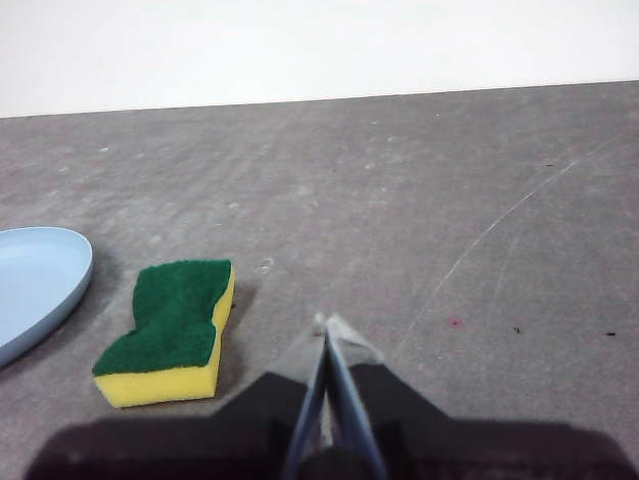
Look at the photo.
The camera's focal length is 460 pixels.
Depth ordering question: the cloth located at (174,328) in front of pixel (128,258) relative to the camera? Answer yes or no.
Yes.
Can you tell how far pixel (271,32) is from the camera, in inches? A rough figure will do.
30 in.
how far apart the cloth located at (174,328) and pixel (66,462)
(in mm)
236 mm.
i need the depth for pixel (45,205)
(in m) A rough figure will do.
0.55 m.
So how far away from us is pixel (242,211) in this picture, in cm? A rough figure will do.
48 cm.
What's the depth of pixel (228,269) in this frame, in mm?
332 mm.
